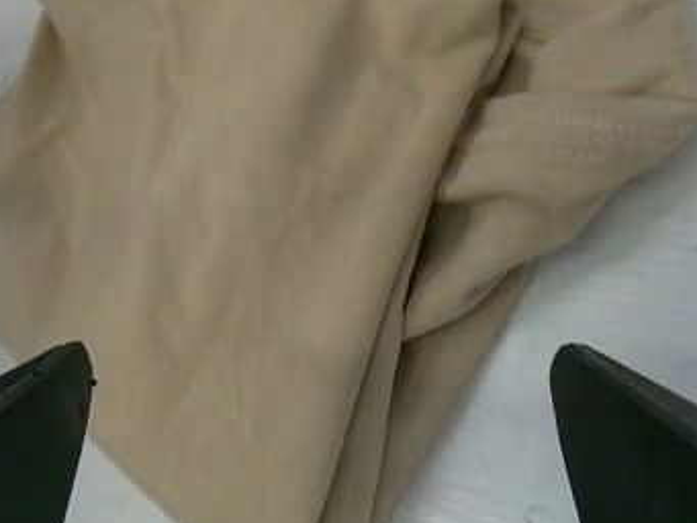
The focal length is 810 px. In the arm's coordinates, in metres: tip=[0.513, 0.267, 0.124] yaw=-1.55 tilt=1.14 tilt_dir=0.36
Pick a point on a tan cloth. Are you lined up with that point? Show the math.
Tan cloth: at (281, 158)
Going straight down, the gripper lands at: (534, 374)
Error right in the image: about -0.067 m
Error up in the image: about 0.067 m
Image right, in the arm's axes = (cos(yaw), sin(yaw)) = (cos(-1.55), sin(-1.55)) = (0.021, -1.000)
Image up, in the arm's axes = (-sin(yaw), cos(yaw)) = (1.000, 0.021)
Move = error right * image right + error up * image up = -0.067 * (0.021, -1.000) + 0.067 * (1.000, 0.021) = (0.066, 0.068) m
New position = tip + move = (0.513, 0.267) + (0.066, 0.068) = (0.579, 0.335) m
Length of the move = sqrt(0.066^2 + 0.068^2) = 0.095 m
Lined up (within 0.02 m)? 0.095 >= 0.02, so no
